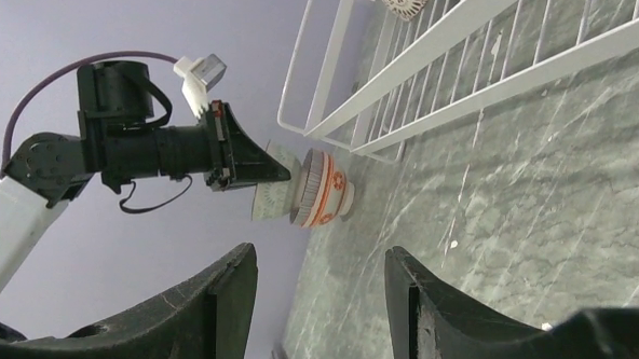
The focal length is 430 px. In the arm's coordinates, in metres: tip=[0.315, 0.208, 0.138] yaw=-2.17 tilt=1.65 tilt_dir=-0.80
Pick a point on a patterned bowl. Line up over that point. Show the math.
Patterned bowl: at (325, 193)
Spot straight below the gripper: (617, 328)
Gap right in the picture ≈ -0.223 m
Gap up in the picture ≈ 0.341 m
Picture right, in the arm's axes = (cos(yaw), sin(yaw)) = (cos(-2.17), sin(-2.17)) = (-0.564, -0.826)
Picture up, in the arm's axes = (-sin(yaw), cos(yaw)) = (0.826, -0.564)
Move = gap right · picture right + gap up · picture up = -0.223 · (-0.564, -0.826) + 0.341 · (0.826, -0.564) = (0.407, -0.008) m
New position = tip + move = (0.315, 0.208) + (0.407, -0.008) = (0.722, 0.200) m
Length of the move = √(0.407² + (-0.008)²) = 0.407 m
Lined up to begin with (within 0.02 m)? 0.407 ≥ 0.02, so no
